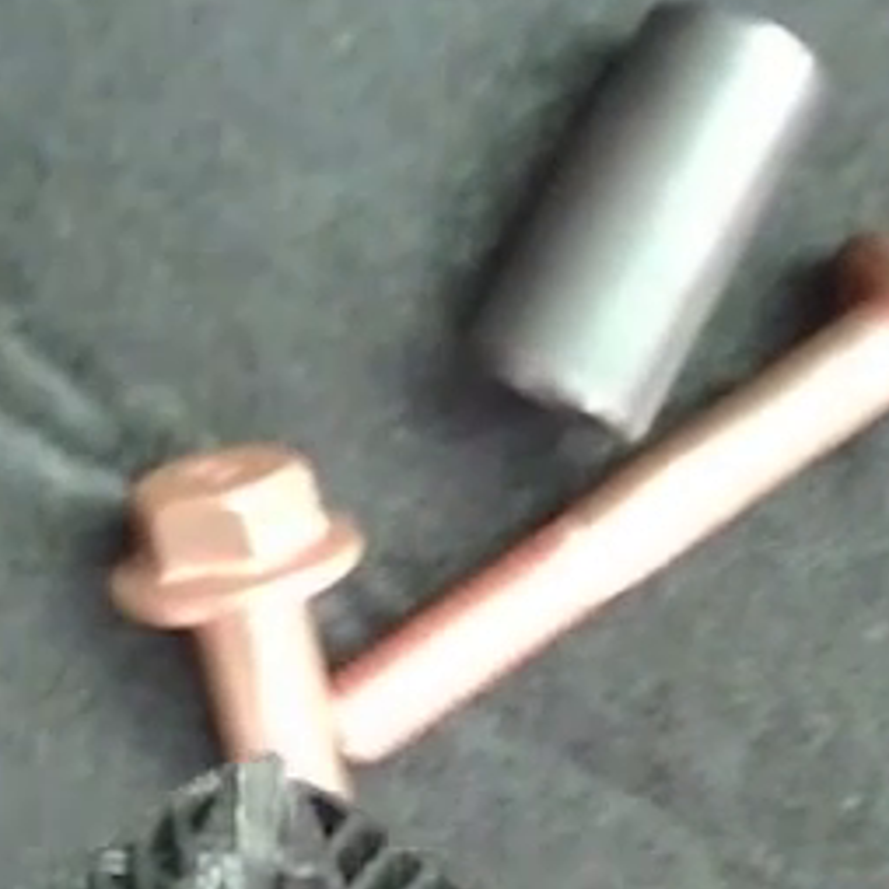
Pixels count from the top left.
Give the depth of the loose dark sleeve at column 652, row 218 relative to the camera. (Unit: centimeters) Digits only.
13.3

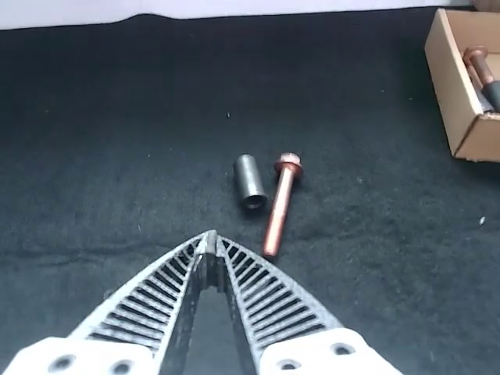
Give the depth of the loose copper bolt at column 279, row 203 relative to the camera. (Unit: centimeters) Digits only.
23.4

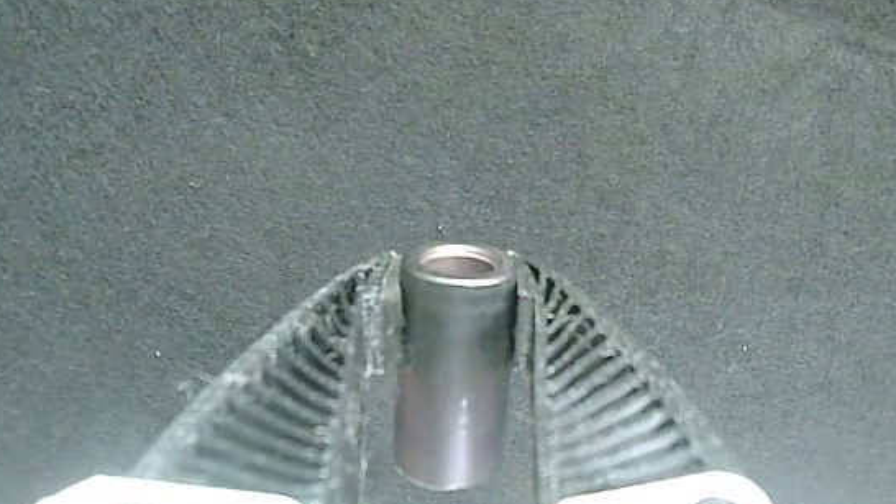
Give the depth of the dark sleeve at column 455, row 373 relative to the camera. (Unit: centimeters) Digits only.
12.7

